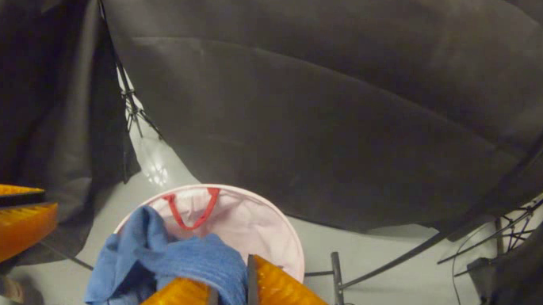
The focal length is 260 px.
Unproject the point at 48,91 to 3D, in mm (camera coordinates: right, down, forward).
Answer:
(-587, -196, 462)

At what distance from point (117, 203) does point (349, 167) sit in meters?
0.74

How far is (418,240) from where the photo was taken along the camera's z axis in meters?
0.75

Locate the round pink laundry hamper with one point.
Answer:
(255,226)

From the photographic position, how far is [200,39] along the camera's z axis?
0.52m

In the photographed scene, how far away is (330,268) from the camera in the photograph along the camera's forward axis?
0.71m

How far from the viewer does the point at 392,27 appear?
1.217 feet

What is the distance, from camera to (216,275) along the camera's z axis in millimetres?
103

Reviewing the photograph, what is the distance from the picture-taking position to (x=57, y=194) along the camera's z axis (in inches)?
22.84

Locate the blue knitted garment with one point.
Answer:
(152,253)

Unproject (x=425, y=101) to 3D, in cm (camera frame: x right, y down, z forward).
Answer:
(31.2, -11.4, 43.1)

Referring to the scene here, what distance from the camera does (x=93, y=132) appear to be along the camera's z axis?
0.60m

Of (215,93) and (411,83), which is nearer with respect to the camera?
(411,83)

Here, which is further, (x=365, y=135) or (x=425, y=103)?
(x=365, y=135)

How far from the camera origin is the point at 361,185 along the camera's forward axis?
62.5 centimetres

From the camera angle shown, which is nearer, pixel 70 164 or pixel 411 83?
pixel 411 83

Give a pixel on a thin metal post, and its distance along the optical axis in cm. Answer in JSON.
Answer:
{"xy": [337, 279], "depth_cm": 65.4}

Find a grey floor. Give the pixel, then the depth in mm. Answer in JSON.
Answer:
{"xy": [398, 294], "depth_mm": 622}

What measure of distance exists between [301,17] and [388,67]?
0.646ft

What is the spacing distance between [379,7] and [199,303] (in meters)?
0.51

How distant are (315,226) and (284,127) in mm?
421
